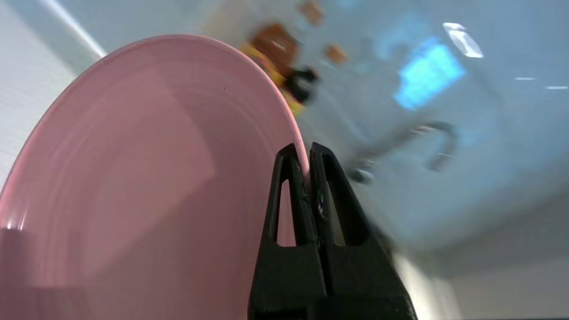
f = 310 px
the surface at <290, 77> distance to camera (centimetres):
48.8
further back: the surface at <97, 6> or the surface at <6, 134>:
surface at <97, 6>
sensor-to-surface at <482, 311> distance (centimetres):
85.0
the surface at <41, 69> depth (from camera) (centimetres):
36.2
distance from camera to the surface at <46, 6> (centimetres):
37.4
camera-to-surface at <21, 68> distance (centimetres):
34.3
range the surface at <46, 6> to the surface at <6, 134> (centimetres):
18.9
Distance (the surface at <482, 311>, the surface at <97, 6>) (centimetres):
111.2
